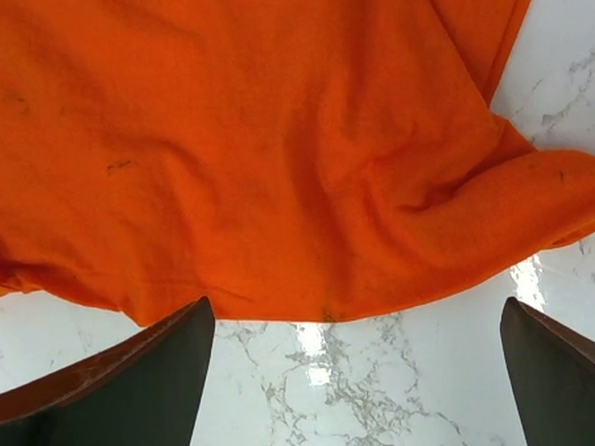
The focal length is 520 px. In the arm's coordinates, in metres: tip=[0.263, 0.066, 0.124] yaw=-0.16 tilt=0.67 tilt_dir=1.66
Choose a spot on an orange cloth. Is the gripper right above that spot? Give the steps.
Orange cloth: pixel (236, 115)
Where the gripper would land: (397, 241)
Error right in the image ≈ -0.081 m
Error up in the image ≈ 0.060 m
Image right, in the arm's axes = (cos(yaw), sin(yaw)) = (cos(-0.16), sin(-0.16)) = (0.987, -0.159)
Image up, in the arm's axes = (-sin(yaw), cos(yaw)) = (0.159, 0.987)
Move = error right × image right + error up × image up = -0.081 × (0.987, -0.159) + 0.060 × (0.159, 0.987) = (-0.070, 0.072) m
Goal = tip + move = (0.263, 0.066) + (-0.070, 0.072) = (0.193, 0.138) m
Length of the move = √((-0.070)² + 0.072²) = 0.100 m
Lined up (within 0.02 m)? 0.100 ≥ 0.02, so no
